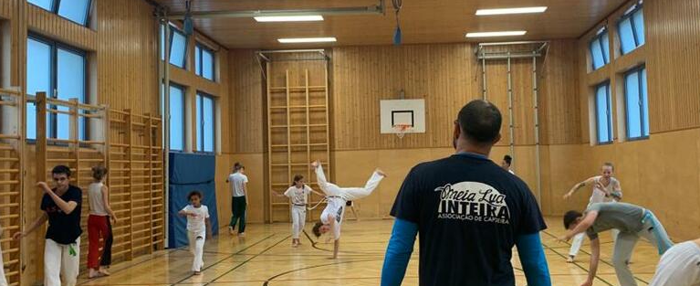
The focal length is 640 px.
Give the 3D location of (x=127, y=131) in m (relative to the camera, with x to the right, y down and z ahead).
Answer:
(-4.33, -0.23, 12.75)

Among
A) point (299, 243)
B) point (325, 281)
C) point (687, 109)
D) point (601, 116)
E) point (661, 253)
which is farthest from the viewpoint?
point (601, 116)

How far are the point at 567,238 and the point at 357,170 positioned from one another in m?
14.1

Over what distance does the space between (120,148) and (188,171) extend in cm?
282

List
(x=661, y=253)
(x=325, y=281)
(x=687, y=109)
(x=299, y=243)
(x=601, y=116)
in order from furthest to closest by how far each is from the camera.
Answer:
(x=601, y=116) → (x=299, y=243) → (x=687, y=109) → (x=325, y=281) → (x=661, y=253)

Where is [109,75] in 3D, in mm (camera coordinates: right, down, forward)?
(-4559, -1284, 12410)

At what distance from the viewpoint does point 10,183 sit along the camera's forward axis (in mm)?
9072

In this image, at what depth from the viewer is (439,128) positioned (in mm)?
20013

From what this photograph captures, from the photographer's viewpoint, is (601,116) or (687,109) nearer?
(687,109)

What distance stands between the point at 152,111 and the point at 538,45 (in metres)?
12.0

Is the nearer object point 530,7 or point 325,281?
point 325,281

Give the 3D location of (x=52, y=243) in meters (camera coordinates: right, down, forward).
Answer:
(-3.18, 1.07, 7.09)

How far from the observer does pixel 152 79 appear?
14415 mm

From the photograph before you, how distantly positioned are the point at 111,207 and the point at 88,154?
1.23 meters

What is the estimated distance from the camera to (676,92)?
12.8 metres

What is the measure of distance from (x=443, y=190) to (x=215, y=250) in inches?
486

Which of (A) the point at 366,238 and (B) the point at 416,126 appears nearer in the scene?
(A) the point at 366,238

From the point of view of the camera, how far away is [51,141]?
10554mm

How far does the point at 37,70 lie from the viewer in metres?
10.7

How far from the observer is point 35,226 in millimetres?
7037

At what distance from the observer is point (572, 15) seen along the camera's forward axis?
1664 centimetres

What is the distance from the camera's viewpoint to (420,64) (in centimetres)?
2005

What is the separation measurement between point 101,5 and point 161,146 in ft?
11.3
